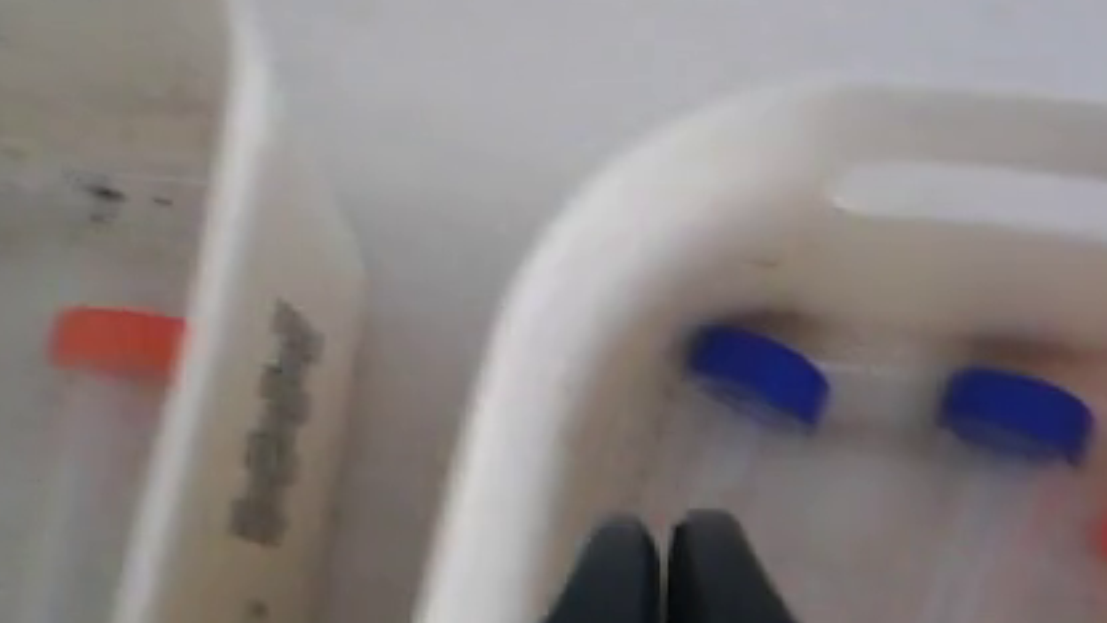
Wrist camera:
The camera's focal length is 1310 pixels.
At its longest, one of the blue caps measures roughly 1.4 inches.
